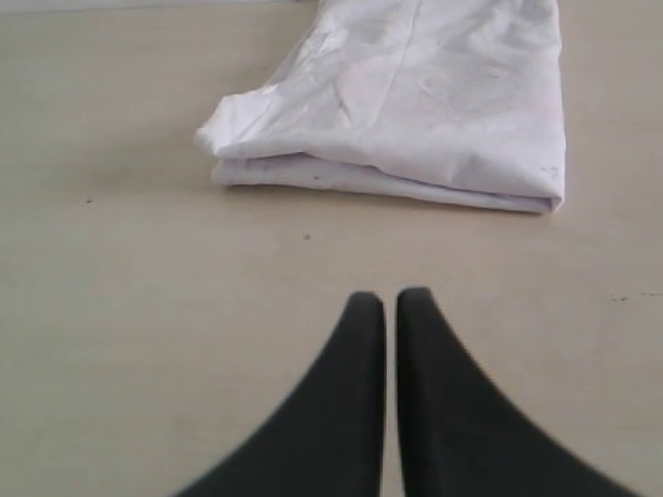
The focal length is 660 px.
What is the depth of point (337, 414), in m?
0.077
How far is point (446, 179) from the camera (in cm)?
39.5
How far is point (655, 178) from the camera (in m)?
0.403
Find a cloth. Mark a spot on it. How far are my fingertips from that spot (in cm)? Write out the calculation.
Where the fingertips would meet: at (397, 347), depth ≈ 12.0 cm
Cloth: at (419, 89), depth ≈ 46.1 cm
Forward = object depth − fingertip depth = 46.1 − 12.0 = 34.1 cm
Right of the fingertips ≈ 2.0 cm
Down from the fingertips ≈ -8.3 cm
Total distance = √(forward² + right² + down²) = √(34.1² + 2.0² + (-8.3)²) = 35.2 cm
